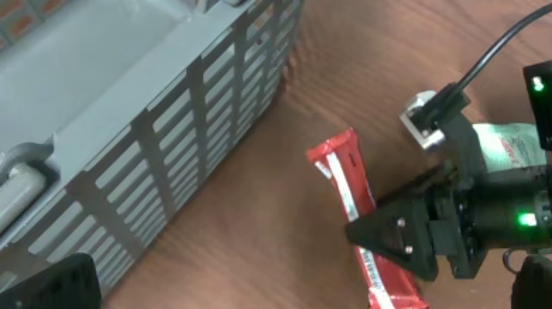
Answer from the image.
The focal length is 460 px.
the red snack packet in-plane TCP correction: Right: 78 mm and down: 230 mm.
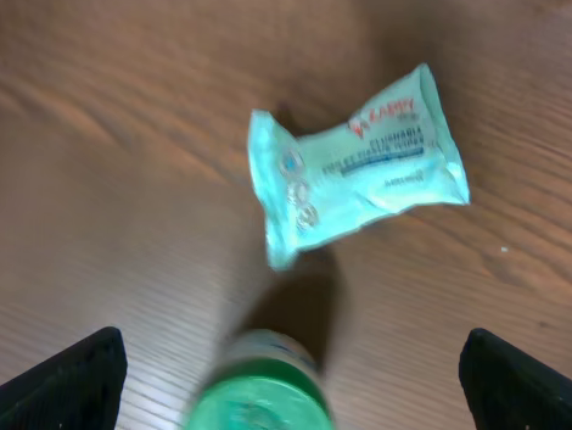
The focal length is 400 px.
the green lid in-plane TCP correction: Left: 10 mm and down: 55 mm.
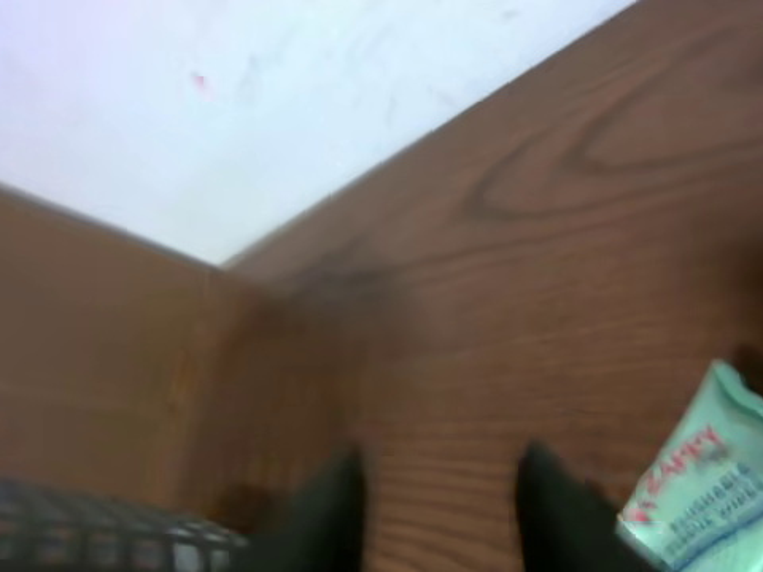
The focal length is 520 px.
the teal packet in-plane TCP correction: Right: 103 mm and down: 62 mm.
